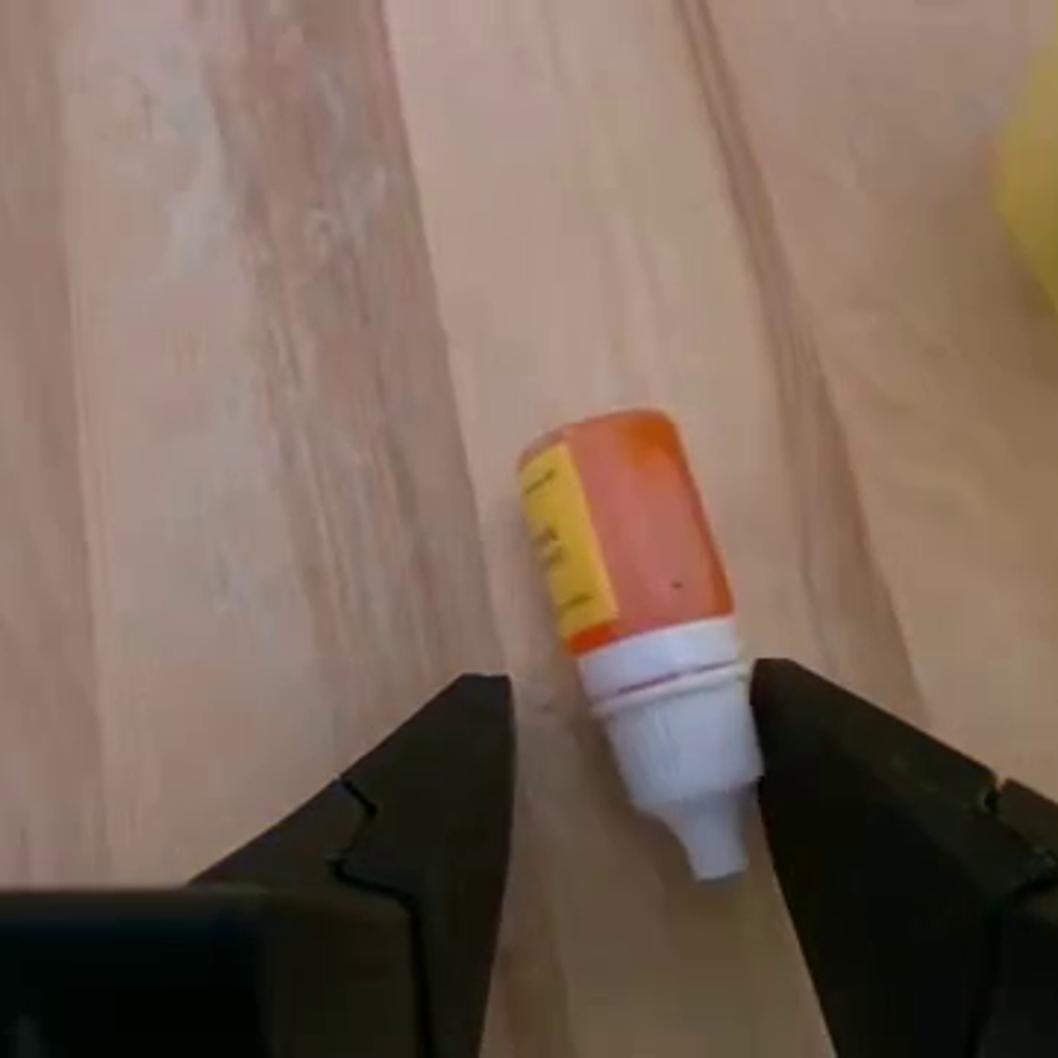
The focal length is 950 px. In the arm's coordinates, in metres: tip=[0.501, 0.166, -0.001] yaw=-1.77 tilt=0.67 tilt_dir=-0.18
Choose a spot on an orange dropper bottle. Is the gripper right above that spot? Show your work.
Orange dropper bottle: at (624, 559)
Where the gripper would land: (634, 695)
Error right in the picture ≈ -0.002 m
Error up in the picture ≈ 0.010 m
Picture right, in the arm's axes = (cos(yaw), sin(yaw)) = (cos(-1.77), sin(-1.77)) = (-0.198, -0.980)
Picture up, in the arm's axes = (-sin(yaw), cos(yaw)) = (0.980, -0.198)
Move = error right * picture right + error up * picture up = -0.002 * (-0.198, -0.980) + 0.010 * (0.980, -0.198) = (0.010, 0.000) m
Goal = tip + move = (0.501, 0.166) + (0.010, 0.000) = (0.511, 0.166) m
Distance to move = sqrt(0.010^2 + 0.000^2) = 0.010 m
Lined up (within 0.02 m)? 0.010 < 0.02, so yes
